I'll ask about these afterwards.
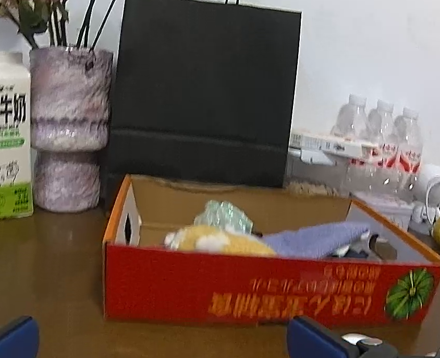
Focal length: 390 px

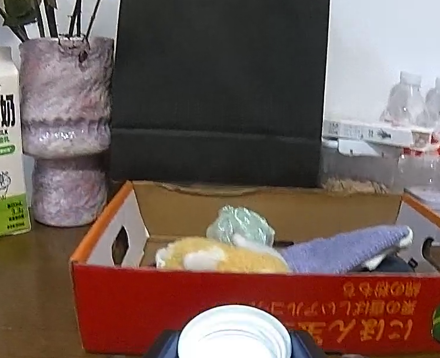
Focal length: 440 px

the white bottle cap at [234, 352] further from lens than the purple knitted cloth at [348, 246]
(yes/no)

No

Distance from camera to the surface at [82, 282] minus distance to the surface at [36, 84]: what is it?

-8.7 inches

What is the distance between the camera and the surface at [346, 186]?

21.8 inches

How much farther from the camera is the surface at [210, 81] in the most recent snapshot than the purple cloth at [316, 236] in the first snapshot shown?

4.7 inches

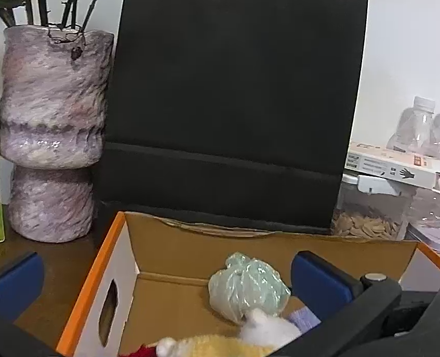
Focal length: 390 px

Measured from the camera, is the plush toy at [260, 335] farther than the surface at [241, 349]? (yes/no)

Yes

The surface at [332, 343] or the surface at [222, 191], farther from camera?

The surface at [222, 191]

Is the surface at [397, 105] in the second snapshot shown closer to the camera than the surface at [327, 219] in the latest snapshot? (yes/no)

No

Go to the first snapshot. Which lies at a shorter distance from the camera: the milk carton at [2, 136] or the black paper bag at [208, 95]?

The milk carton

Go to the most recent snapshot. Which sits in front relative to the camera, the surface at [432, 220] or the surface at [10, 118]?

The surface at [10, 118]

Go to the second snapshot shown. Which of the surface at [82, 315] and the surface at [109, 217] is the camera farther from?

The surface at [109, 217]

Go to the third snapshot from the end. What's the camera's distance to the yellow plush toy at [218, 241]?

13.0 inches

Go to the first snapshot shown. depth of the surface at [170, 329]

11.9 inches

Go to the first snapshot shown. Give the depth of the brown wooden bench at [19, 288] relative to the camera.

12.8 inches

